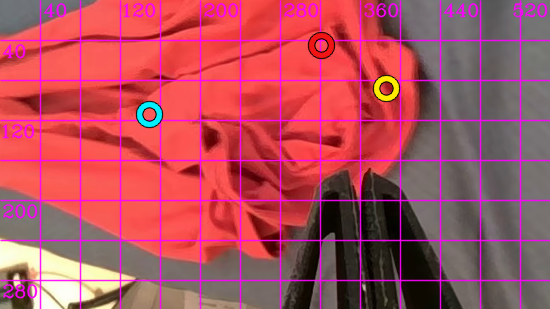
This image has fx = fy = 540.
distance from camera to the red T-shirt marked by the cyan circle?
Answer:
36.6 centimetres
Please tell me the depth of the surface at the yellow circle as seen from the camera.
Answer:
30.3 centimetres
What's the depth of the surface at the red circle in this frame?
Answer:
32.2 centimetres
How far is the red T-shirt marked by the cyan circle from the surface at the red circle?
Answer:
12.5 centimetres
